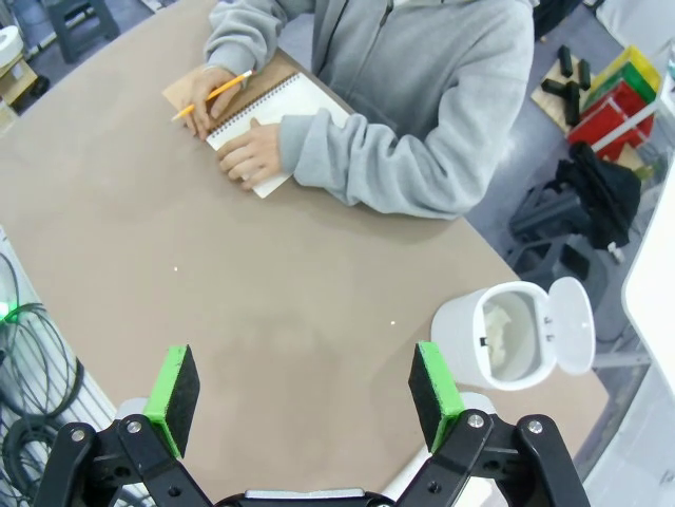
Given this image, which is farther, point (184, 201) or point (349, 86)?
point (349, 86)

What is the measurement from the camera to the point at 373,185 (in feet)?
1.73

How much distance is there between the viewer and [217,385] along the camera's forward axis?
49.4 cm

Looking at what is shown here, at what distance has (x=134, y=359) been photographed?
0.48 m

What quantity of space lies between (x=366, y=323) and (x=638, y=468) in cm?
170.2

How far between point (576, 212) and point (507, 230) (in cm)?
41.9

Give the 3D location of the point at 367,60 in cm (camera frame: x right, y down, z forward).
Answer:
(4.9, -33.4, 58.0)

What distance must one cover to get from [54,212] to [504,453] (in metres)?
0.67

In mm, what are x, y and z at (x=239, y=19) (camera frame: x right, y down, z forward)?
(-168, -412, 549)

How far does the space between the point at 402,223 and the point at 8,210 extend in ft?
2.25

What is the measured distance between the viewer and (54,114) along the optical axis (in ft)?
1.77

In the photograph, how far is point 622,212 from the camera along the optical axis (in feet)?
3.83

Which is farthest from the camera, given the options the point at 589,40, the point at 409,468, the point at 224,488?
the point at 589,40

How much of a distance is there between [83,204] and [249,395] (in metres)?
0.40

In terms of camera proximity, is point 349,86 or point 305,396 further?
point 349,86

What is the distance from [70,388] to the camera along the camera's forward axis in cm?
56.8

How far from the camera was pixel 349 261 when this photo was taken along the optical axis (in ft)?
1.84

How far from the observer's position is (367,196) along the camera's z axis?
1.746 feet

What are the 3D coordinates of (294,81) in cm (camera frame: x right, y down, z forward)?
(-7.6, -31.4, 61.9)

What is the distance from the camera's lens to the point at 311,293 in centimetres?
54.3

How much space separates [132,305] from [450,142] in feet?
1.67

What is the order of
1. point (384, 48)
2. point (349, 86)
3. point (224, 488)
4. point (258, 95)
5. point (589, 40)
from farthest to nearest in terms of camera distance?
point (589, 40), point (349, 86), point (258, 95), point (384, 48), point (224, 488)

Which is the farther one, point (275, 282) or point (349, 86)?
point (349, 86)
